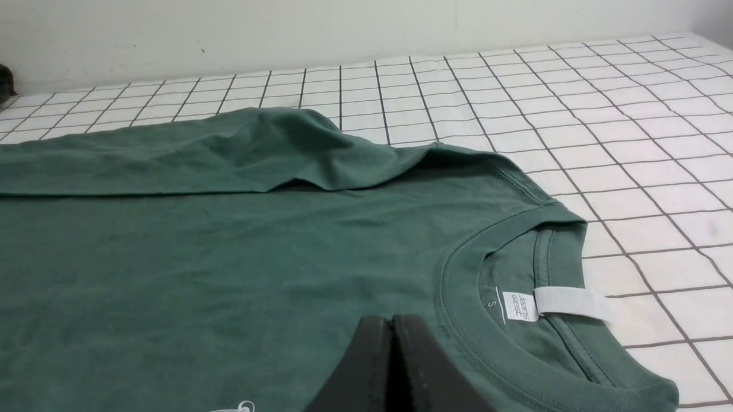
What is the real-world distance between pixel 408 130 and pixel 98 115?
0.371 metres

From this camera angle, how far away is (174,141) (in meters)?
0.540

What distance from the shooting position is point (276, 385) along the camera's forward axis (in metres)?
0.286

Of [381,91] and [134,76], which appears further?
[134,76]

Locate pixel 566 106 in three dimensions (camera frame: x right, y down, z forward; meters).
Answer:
(0.209, -0.104, 0.564)

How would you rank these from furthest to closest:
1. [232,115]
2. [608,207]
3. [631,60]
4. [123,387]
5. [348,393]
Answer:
[631,60] > [232,115] > [608,207] > [123,387] > [348,393]

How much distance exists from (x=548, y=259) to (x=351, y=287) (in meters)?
0.132

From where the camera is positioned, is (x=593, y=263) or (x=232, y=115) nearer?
(x=593, y=263)

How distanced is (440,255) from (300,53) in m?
0.448

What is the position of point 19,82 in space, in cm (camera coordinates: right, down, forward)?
(-46.2, -16.4, 72.8)

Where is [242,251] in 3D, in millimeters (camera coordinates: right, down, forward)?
(-90, 33, 390)

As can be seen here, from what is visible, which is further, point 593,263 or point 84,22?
point 84,22

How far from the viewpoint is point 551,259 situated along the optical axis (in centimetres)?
35.4

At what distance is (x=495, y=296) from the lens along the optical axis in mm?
329

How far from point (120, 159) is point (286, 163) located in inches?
6.22

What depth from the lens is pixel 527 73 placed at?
0.654 metres

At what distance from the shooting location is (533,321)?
0.311 meters

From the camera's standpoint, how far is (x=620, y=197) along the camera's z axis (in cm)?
41.4

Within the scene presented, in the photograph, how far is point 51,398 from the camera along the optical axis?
29.3 cm

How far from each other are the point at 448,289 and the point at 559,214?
11.2cm

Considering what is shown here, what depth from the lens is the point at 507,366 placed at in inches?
11.19

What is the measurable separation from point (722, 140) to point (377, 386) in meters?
0.505

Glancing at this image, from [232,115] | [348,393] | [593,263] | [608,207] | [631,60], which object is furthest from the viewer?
[631,60]
